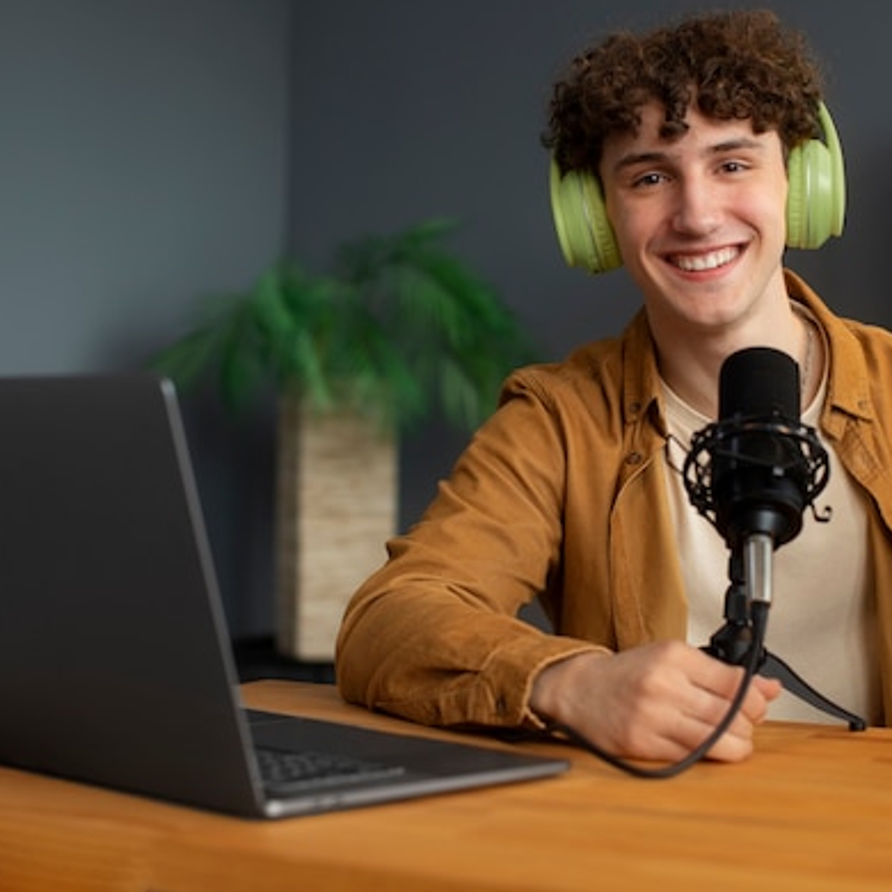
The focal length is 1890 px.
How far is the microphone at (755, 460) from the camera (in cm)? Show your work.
Edge pixels: (749, 348), (766, 602)
True span parallel to the image plane ≈ 17.3 cm
Span in pixels = √((766 − 749)² + (602 − 348)²) = 255 px
Distance = focal length × true span / span in pixels = 1890 × 17.3 / 255 = 128.2 cm
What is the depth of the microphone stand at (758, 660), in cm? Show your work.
Edge pixels: (752, 532), (855, 731)
True span parallel to the image plane ≈ 15.2 cm
Span in pixels = √((855 − 752)² + (731 − 532)²) = 224 px
Distance = focal length × true span / span in pixels = 1890 × 15.2 / 224 = 128.2 cm
